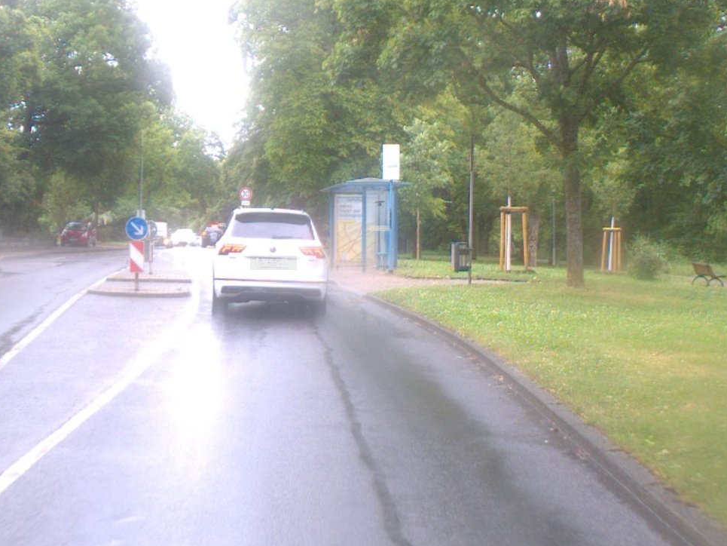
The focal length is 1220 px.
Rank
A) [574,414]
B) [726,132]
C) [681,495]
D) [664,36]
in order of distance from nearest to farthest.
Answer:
[681,495] < [574,414] < [664,36] < [726,132]

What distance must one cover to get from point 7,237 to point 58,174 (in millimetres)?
15404

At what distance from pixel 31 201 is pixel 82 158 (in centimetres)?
1338

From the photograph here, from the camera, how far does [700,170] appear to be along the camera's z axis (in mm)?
31742

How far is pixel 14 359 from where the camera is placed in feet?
41.1

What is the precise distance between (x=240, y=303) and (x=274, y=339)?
9.82ft

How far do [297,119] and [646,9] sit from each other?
26541 mm

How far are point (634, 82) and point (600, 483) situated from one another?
2003 centimetres

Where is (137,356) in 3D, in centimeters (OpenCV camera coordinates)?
(-244, 86, 1303)

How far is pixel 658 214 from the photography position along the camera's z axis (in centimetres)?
7899

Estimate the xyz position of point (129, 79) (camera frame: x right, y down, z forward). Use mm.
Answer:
(-14576, -11482, 74794)

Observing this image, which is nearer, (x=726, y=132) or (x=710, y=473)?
(x=710, y=473)

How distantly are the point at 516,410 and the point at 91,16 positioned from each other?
196ft

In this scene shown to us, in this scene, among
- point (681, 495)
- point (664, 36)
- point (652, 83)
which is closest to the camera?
point (681, 495)

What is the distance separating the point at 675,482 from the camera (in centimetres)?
706

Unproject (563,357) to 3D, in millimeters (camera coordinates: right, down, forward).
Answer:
(2102, 847, 12985)

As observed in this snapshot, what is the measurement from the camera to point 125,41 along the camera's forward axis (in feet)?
220

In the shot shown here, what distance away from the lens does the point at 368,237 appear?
36406mm

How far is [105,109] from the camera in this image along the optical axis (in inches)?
2520

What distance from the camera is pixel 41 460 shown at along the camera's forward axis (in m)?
7.38

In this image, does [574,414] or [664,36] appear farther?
[664,36]

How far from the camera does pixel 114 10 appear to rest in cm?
6684
